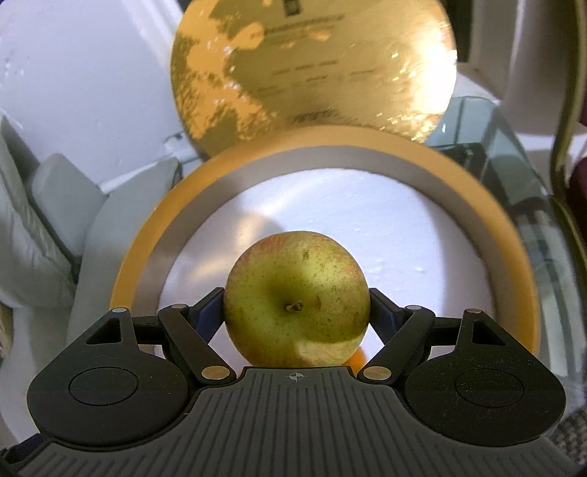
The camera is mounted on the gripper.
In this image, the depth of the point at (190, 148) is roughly 0.416 m.
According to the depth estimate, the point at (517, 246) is 0.168 m from the camera.
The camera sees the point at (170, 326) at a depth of 0.078 m.
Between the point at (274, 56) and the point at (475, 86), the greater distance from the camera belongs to the point at (475, 86).
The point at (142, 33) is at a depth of 0.245 m.
